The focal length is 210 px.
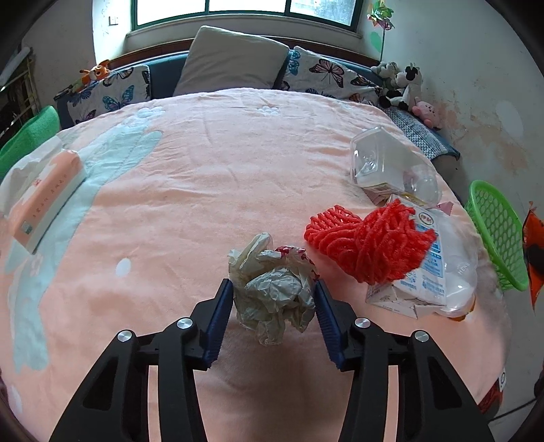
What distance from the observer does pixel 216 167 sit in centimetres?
23.7

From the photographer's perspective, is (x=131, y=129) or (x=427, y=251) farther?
(x=131, y=129)

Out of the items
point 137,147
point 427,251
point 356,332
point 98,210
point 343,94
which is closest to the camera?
point 356,332

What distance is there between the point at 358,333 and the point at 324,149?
0.270m

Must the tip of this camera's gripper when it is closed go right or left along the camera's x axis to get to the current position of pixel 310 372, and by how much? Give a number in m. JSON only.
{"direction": "right", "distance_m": 0.028}

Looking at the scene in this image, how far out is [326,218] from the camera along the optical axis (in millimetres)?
178

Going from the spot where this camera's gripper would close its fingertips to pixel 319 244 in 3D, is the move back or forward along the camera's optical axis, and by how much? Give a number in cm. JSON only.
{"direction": "forward", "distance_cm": 2.3}

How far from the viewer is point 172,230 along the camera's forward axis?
18.4 cm

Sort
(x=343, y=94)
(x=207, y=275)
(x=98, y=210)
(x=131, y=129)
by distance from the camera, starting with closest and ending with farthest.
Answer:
(x=207, y=275) < (x=98, y=210) < (x=131, y=129) < (x=343, y=94)

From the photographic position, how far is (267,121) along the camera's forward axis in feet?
1.044

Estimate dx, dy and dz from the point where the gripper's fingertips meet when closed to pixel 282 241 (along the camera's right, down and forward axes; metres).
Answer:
(0.010, -0.026, 0.056)

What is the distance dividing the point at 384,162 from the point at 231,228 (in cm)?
15.6

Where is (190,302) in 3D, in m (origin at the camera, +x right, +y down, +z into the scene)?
(-0.062, 0.055, 0.148)

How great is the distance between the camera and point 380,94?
0.980m

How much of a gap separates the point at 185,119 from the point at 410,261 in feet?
1.239

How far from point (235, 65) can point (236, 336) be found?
3.633 feet

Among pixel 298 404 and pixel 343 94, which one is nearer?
pixel 298 404

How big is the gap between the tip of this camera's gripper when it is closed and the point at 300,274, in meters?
0.026

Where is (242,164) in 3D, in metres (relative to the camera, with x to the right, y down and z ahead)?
(-0.034, -0.082, 0.244)

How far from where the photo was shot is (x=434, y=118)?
0.798 m

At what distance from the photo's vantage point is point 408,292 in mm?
125

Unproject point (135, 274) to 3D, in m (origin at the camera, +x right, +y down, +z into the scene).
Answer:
(-0.120, 0.038, 0.154)

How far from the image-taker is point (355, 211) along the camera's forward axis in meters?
0.218

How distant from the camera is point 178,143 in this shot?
0.267 meters

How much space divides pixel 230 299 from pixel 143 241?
0.400 ft

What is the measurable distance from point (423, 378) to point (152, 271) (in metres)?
0.193
